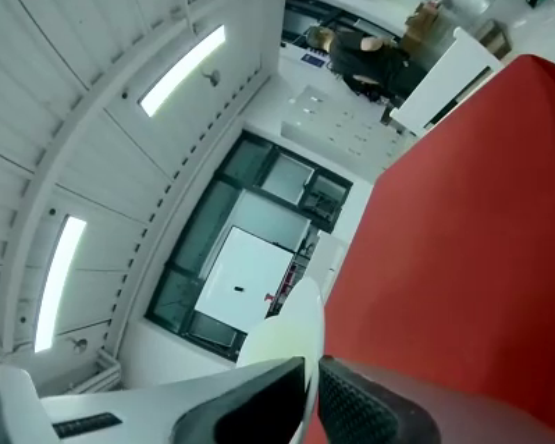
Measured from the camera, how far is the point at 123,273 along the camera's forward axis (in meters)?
2.669

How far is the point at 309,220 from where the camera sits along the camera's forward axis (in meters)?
3.389

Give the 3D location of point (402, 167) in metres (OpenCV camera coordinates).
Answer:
(0.315, -0.151, 0.486)

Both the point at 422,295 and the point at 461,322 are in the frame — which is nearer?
the point at 461,322

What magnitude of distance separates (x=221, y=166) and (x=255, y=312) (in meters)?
2.487

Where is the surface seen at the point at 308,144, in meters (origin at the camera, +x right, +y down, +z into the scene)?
(0.443, -1.207, 3.202)

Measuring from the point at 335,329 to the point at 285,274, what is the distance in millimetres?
2164

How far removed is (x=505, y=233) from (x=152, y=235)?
135.24 inches

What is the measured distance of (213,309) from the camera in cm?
240.9

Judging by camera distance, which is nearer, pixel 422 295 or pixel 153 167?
pixel 422 295

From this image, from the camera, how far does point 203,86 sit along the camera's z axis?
270.3 centimetres

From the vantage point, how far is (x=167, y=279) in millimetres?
3151

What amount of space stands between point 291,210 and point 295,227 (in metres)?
0.285

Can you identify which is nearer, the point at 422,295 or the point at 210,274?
the point at 422,295

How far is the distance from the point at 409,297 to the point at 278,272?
2.365 m

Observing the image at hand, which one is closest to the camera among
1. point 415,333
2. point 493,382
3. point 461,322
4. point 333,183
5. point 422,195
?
point 493,382

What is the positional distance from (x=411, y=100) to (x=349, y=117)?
113.26 inches

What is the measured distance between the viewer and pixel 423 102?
19.75 inches

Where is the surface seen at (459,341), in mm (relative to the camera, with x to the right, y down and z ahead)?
(167, 106, 129)

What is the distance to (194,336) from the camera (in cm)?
293.9

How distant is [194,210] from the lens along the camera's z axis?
3452mm

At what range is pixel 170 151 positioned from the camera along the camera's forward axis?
9.050 feet

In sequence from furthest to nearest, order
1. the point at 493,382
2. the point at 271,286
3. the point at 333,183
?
the point at 333,183, the point at 271,286, the point at 493,382
